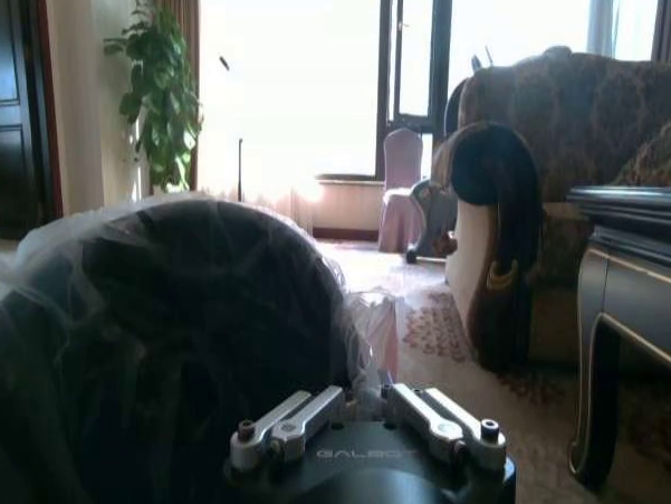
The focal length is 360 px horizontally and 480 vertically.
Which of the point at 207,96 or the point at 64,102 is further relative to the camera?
the point at 207,96

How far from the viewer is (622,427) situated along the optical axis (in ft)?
3.32

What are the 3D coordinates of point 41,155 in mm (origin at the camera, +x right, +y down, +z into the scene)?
(-2688, -657, 3318)

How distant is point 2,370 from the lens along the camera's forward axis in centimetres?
16.3

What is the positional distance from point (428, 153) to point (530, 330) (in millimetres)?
2739

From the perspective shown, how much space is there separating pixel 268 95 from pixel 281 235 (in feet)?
13.03

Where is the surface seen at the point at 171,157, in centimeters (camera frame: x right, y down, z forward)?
(-153.3, -66.1, 339.3)

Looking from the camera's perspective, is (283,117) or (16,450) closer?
(16,450)

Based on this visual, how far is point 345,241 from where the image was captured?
152.58 inches

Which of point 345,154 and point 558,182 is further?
point 345,154

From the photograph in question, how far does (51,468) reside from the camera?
6.58 inches

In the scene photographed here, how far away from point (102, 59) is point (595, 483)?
4029mm

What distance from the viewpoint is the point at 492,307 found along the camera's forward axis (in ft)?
4.22

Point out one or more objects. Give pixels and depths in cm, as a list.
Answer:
- trash bin (165,324): 19.8 cm

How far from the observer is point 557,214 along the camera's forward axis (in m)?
1.21

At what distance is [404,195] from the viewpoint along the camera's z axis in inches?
130.18

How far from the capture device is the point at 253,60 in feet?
12.87

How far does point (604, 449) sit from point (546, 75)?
1.36 meters
